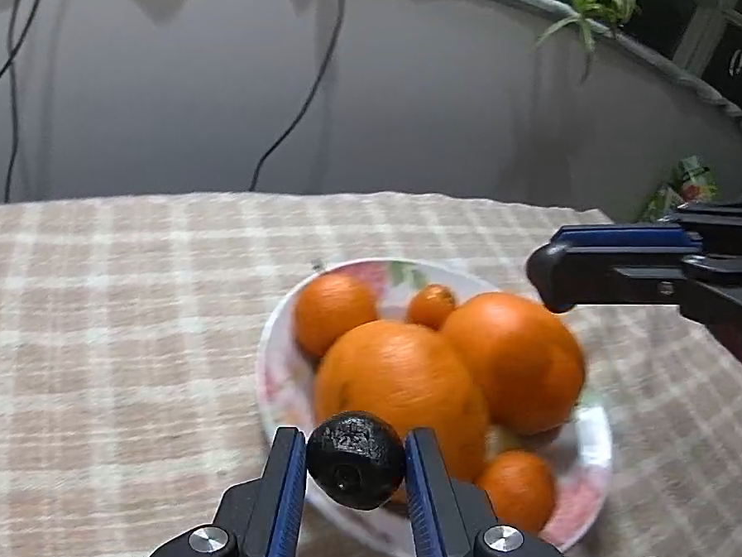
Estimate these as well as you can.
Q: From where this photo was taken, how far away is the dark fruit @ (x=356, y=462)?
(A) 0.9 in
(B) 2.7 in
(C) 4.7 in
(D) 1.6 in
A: C
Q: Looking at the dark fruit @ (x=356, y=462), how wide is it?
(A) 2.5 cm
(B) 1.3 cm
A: A
